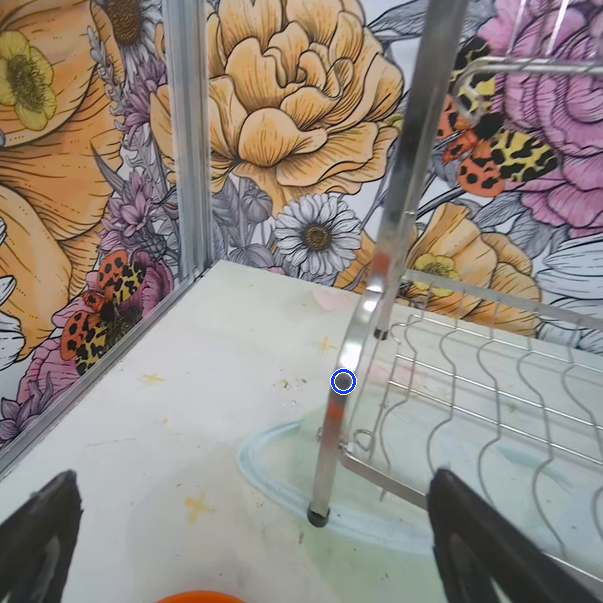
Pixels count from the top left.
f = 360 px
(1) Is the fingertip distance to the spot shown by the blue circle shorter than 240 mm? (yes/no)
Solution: Yes.
